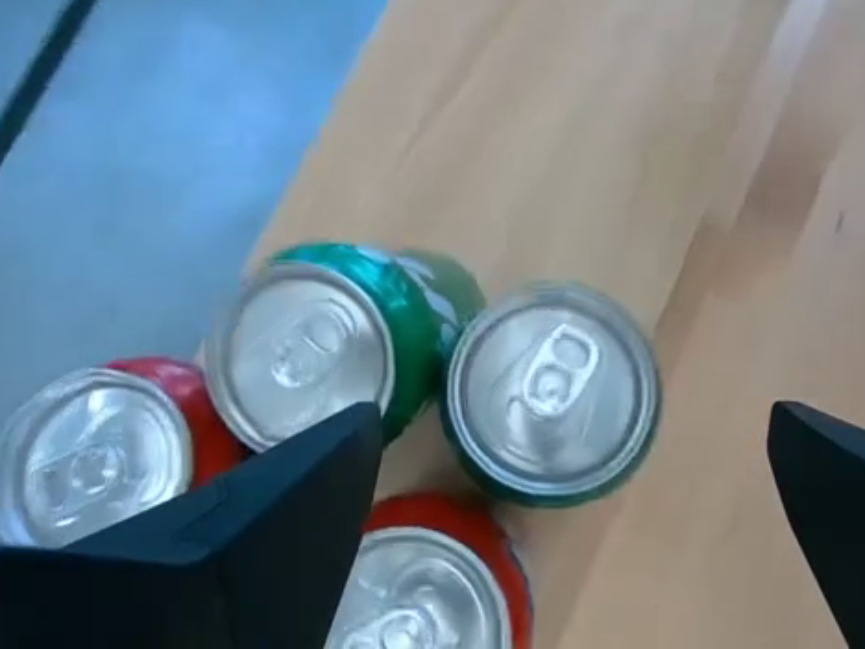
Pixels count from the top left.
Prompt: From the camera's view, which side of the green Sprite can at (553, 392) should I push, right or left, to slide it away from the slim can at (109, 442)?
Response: left

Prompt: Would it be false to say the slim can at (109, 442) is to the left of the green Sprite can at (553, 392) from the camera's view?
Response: no

